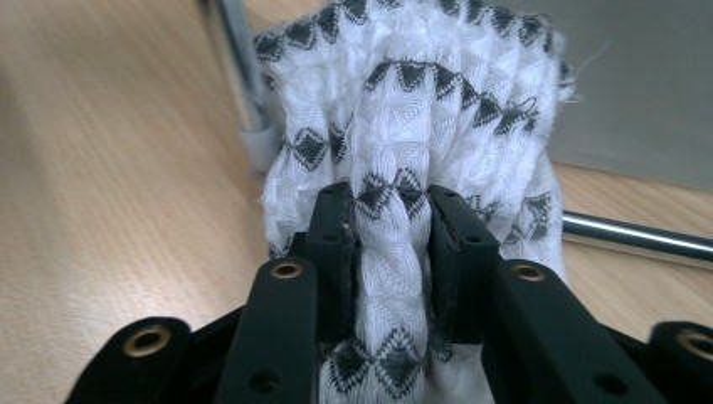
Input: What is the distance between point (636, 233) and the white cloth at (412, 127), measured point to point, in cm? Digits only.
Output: 9.1
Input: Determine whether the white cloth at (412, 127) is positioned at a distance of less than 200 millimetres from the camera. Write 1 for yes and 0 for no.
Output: 1
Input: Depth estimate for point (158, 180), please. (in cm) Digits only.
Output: 13.1
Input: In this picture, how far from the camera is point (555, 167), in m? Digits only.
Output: 0.141
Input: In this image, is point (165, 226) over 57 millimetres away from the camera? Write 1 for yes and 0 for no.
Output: 1
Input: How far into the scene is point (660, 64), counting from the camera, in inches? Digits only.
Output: 6.8
